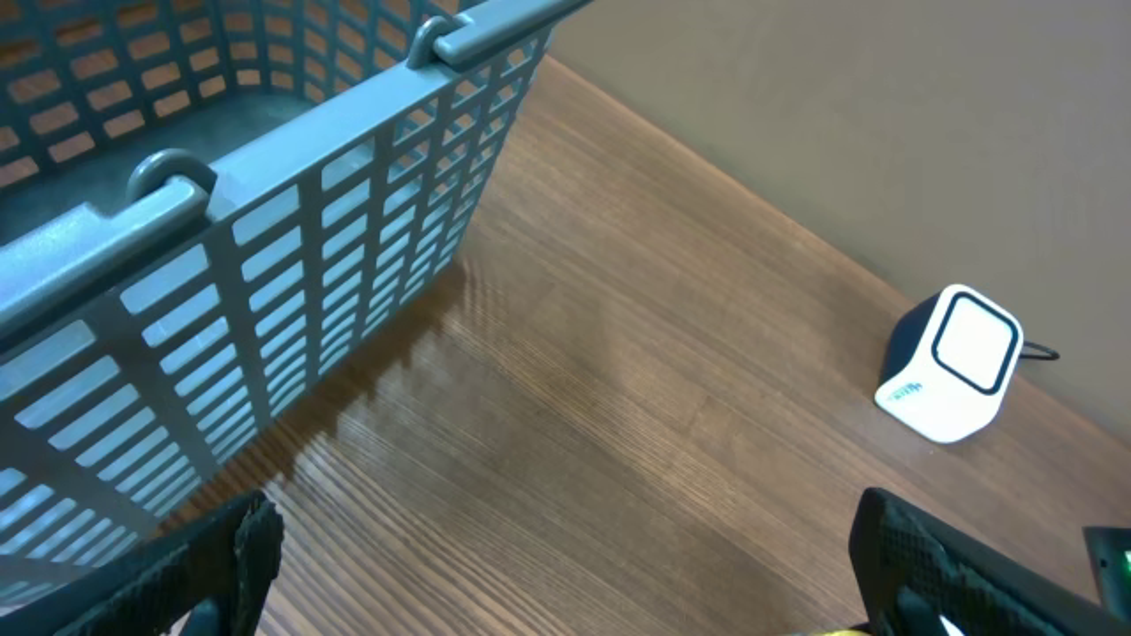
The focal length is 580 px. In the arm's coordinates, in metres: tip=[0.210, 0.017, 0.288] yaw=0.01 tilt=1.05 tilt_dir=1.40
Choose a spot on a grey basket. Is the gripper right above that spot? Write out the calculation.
Grey basket: pixel (202, 280)
Where the gripper would land: below the image
Gap right in the image ≈ -0.095 m
Gap up in the image ≈ 0.084 m
Image right, in the arm's axes = (cos(yaw), sin(yaw)) = (cos(0.01), sin(0.01)) = (1.000, 0.010)
Image up, in the arm's axes = (-sin(yaw), cos(yaw)) = (-0.010, 1.000)
Move = gap right * image right + gap up * image up = -0.095 * (1.000, 0.010) + 0.084 * (-0.010, 1.000) = (-0.096, 0.083) m
Goal = tip + move = (0.210, 0.017) + (-0.096, 0.083) = (0.114, 0.100) m
Length of the move = sqrt((-0.096)^2 + 0.083^2) = 0.127 m
Lined up (within 0.02 m)? 0.127 >= 0.02, so no
